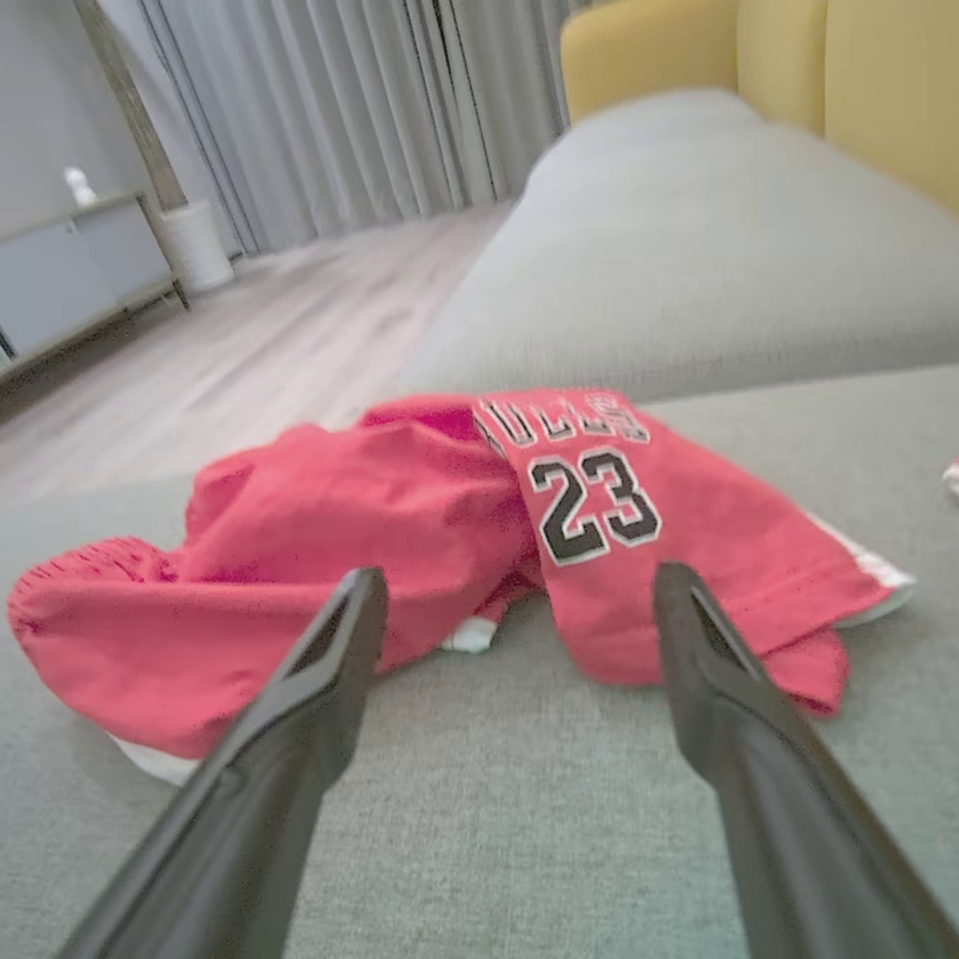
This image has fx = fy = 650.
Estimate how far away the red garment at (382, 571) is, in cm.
20.9
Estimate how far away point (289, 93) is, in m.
3.236
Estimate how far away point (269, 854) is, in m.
0.068
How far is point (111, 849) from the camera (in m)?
0.190
